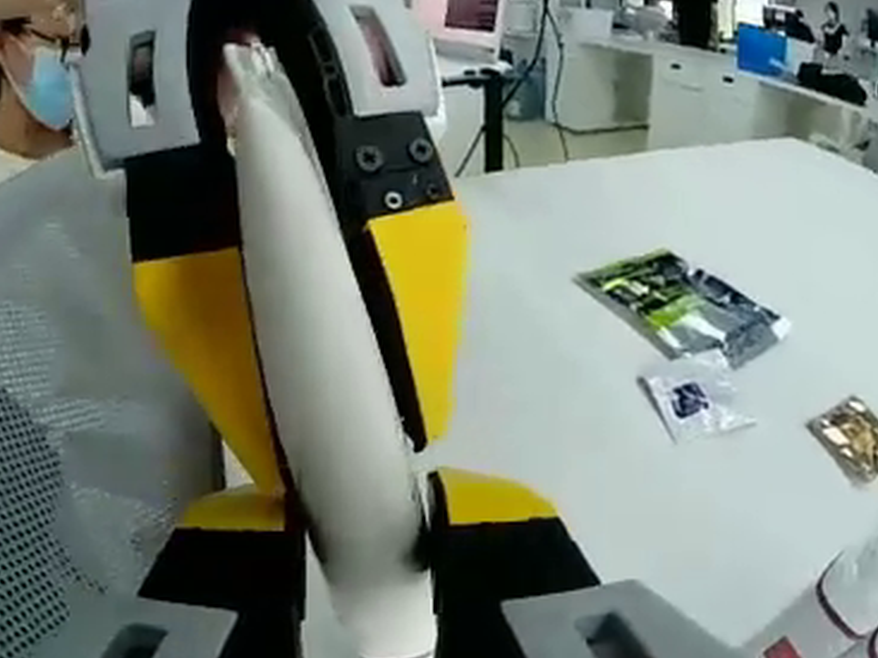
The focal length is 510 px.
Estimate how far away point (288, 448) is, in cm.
8.5
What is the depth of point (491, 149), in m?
0.878
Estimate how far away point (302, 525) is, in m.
0.086
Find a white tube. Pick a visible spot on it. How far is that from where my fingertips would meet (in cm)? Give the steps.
Where the fingertips would meet: pixel (410, 462), depth ≈ 12.8 cm
White tube: pixel (345, 446), depth ≈ 8.3 cm
Ahead = object depth − fingertip depth = 8.3 − 12.8 = -4.5 cm
Right of the fingertips ≈ -1.5 cm
Down from the fingertips ≈ -2.2 cm
Straight-line distance = √(ahead² + right² + down²) = √((-4.5)² + (-1.5)² + (-2.2)²) = 5.2 cm
